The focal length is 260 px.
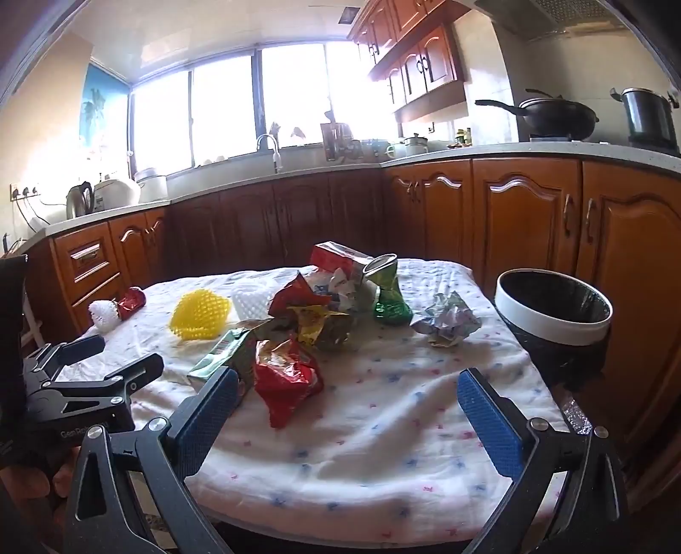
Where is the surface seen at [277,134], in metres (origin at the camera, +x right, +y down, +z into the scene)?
(-0.563, -1.296, 1.823)

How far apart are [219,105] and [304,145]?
0.991m

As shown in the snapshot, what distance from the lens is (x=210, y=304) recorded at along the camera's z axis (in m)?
0.362

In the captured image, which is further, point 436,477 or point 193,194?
point 193,194

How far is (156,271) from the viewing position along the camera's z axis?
45.54 inches

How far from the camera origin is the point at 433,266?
51.1cm

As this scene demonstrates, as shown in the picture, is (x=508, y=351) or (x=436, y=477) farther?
(x=508, y=351)

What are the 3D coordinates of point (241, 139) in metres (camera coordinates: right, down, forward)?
(-0.930, -1.365, 1.917)

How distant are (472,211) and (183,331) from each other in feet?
3.198

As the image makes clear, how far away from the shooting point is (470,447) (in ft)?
0.516

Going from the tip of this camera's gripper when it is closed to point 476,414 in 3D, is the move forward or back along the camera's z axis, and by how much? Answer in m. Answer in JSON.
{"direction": "back", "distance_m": 0.041}

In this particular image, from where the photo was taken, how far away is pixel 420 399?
0.660 ft

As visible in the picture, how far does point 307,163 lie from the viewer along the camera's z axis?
1.909 m

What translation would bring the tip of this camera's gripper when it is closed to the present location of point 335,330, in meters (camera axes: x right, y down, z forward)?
(-0.013, 0.005, 0.160)

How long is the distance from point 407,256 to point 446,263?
1.039m

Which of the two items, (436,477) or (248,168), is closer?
(436,477)

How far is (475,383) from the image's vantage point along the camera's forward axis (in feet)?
0.306

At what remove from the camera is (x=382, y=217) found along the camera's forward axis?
68.53 inches

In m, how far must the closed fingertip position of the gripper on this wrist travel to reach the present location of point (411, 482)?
0.099

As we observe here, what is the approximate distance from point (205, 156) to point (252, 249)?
1.175m

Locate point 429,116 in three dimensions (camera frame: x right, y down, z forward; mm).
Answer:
(694, -1452, 1735)

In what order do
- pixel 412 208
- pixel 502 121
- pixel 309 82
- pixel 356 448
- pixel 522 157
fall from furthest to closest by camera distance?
pixel 309 82 → pixel 412 208 → pixel 502 121 → pixel 522 157 → pixel 356 448

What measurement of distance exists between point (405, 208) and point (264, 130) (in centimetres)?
151.2

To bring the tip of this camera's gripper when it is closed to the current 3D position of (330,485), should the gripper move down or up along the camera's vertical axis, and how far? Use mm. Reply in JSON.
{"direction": "down", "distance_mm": 94}

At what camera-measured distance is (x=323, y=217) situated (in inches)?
65.21

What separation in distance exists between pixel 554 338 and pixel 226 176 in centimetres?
234.0

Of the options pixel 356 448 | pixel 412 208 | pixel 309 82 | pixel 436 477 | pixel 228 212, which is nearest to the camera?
pixel 436 477
